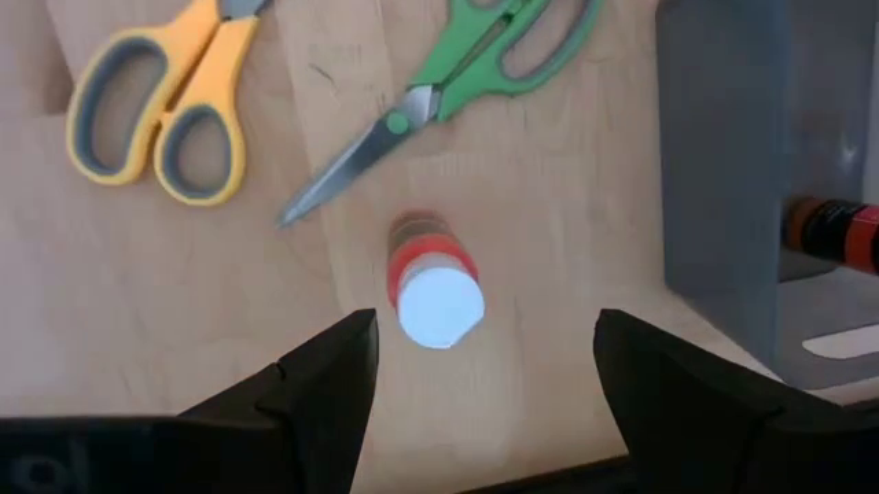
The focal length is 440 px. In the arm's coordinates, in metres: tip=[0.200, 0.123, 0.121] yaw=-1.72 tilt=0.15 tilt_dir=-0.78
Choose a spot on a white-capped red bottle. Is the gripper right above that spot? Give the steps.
White-capped red bottle: pixel (438, 291)
Going straight down, the gripper lands at: (468, 286)
Error right in the picture ≈ -0.009 m
Error up in the picture ≈ -0.001 m
Picture right, in the arm's axes = (cos(yaw), sin(yaw)) = (cos(-1.72), sin(-1.72)) = (-0.149, -0.989)
Picture up, in the arm's axes = (-sin(yaw), cos(yaw)) = (0.989, -0.149)
Move = error right × picture right + error up × picture up = -0.009 × (-0.149, -0.989) + (-0.001) × (0.989, -0.149) = (0.000, 0.009) m
New position = tip + move = (0.200, 0.123) + (0.000, 0.009) = (0.200, 0.132) m
Length of the move = √(0.000² + 0.009²) = 0.009 m
Lined up (within 0.02 m)? 0.009 < 0.02, so yes
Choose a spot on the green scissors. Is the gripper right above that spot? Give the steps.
Green scissors: pixel (460, 83)
Going straight down, the gripper lands at: (468, 286)
Error right in the picture ≈ 0.008 m
Error up in the picture ≈ 0.070 m
Picture right, in the arm's axes = (cos(yaw), sin(yaw)) = (cos(-1.72), sin(-1.72)) = (-0.149, -0.989)
Picture up, in the arm's axes = (-sin(yaw), cos(yaw)) = (0.989, -0.149)
Move = error right × picture right + error up × picture up = 0.008 × (-0.149, -0.989) + 0.070 × (0.989, -0.149) = (0.068, -0.018) m
New position = tip + move = (0.200, 0.123) + (0.068, -0.018) = (0.268, 0.105) m
Length of the move = √(0.068² + (-0.018)²) = 0.070 m
Lined up (within 0.02 m)? 0.070 ≥ 0.02, so no
